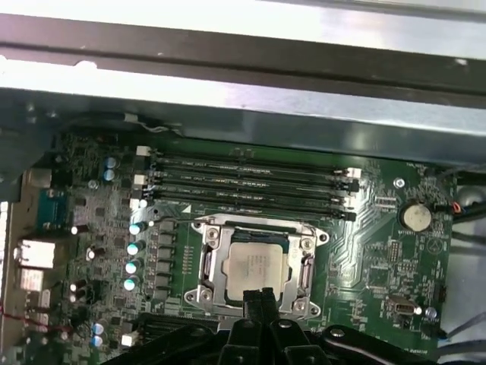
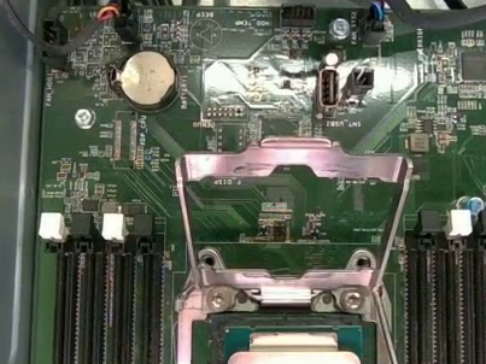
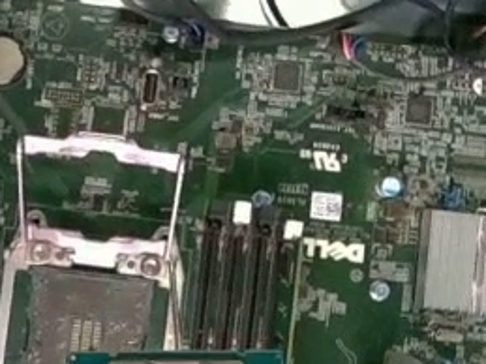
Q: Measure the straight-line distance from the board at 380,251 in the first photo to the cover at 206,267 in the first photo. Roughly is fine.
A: 0.13 metres.
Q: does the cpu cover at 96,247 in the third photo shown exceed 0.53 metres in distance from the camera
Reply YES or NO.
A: NO.
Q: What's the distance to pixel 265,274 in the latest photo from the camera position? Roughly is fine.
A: 0.32 metres.
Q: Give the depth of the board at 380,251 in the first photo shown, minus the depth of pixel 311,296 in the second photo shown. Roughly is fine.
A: 0.06 metres.
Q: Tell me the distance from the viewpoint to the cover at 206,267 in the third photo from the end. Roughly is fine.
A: 0.22 metres.
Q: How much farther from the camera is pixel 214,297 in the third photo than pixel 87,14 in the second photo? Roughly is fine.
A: 0.13 metres.
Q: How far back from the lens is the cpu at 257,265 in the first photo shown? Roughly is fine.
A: 0.22 metres.
